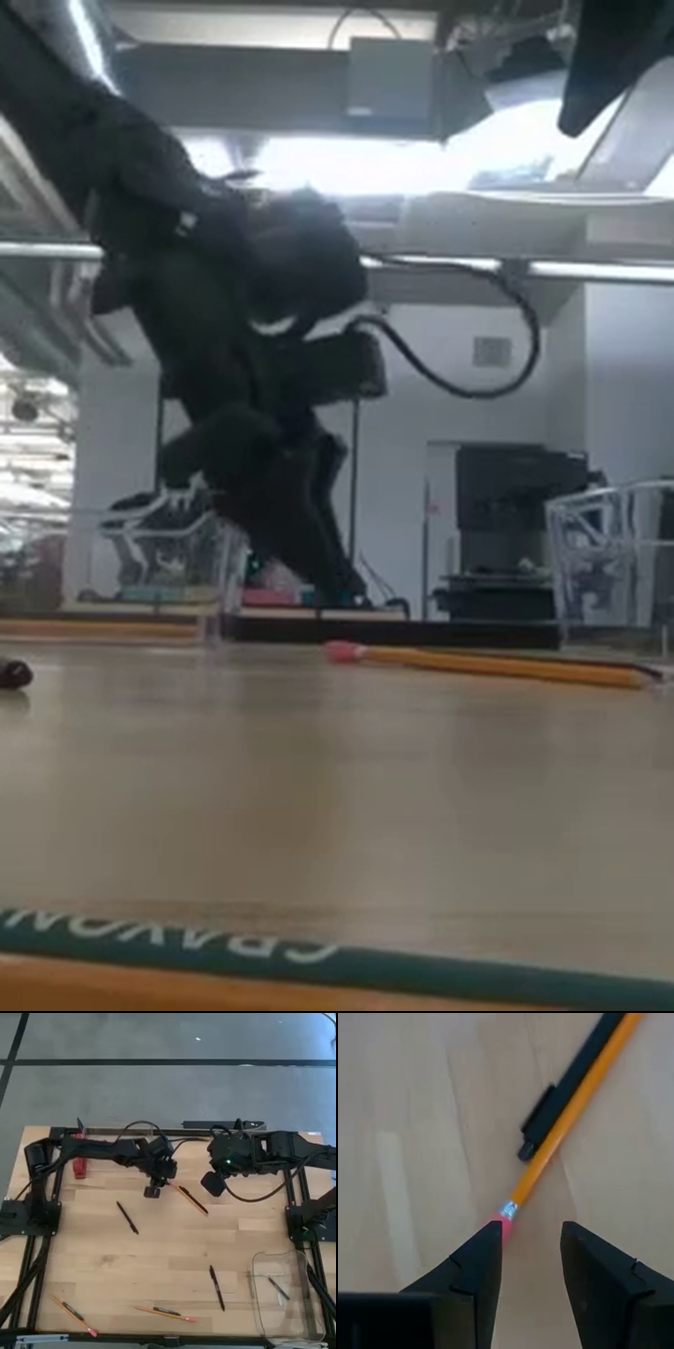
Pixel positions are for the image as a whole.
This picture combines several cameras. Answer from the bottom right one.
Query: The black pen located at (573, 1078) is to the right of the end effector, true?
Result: Yes.
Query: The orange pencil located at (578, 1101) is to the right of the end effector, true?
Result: Yes.
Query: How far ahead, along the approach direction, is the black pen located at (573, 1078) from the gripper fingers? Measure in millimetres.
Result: 66 millimetres.
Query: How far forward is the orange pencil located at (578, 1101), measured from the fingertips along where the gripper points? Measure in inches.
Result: 2.4 inches.
